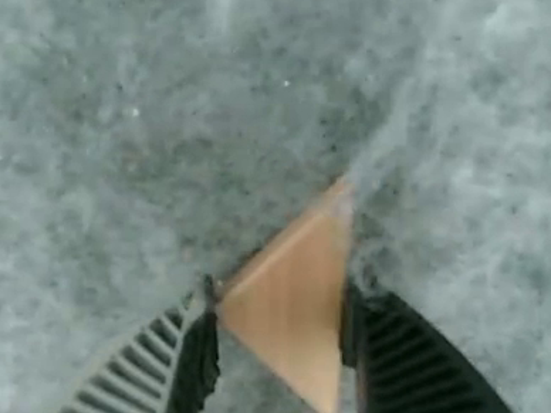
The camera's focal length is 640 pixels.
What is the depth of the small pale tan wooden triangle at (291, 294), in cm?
11.5
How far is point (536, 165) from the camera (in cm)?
11.8
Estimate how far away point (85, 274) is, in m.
0.122
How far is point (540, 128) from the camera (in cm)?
11.6
